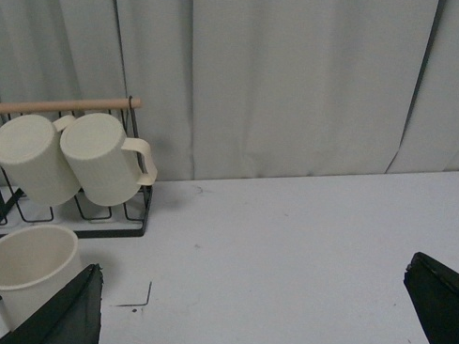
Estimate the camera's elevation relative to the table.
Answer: It's 33.3 cm up.
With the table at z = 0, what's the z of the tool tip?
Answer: I'd estimate 26.2 cm.
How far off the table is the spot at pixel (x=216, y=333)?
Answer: Its height is 0.0 cm.
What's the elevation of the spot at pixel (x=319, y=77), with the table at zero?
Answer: It's 18.4 cm up.
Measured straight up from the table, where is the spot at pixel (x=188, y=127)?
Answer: Its height is 11.0 cm.
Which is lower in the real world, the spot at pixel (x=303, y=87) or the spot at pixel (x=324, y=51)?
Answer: The spot at pixel (x=303, y=87) is lower.
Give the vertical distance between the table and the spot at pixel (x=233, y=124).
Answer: Its height is 11.2 cm.
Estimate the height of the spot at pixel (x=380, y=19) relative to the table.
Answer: It's 26.3 cm up.
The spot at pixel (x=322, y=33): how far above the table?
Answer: Its height is 24.6 cm.
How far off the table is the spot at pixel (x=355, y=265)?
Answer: It's 0.0 cm up.
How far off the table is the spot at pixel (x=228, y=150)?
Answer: Its height is 6.3 cm.
